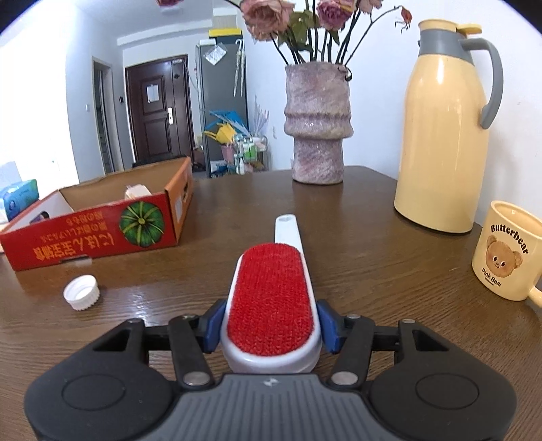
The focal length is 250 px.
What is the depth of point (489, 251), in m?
0.187
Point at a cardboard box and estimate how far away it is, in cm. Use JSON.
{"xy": [87, 219], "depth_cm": 24.6}
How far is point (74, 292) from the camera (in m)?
0.193
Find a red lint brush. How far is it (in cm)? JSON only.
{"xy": [270, 332], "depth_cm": 10.5}
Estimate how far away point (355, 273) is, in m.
0.235
